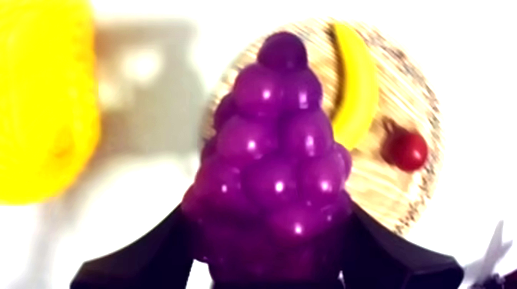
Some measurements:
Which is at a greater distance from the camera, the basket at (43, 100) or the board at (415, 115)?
The board
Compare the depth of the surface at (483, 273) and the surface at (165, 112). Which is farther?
The surface at (483, 273)
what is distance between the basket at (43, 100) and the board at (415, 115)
478 mm
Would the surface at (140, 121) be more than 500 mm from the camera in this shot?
Nope
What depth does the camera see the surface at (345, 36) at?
297 mm
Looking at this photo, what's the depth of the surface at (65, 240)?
332 mm
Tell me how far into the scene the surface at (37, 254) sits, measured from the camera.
331 mm
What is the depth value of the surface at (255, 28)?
316 mm
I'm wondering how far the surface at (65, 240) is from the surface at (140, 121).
207 mm
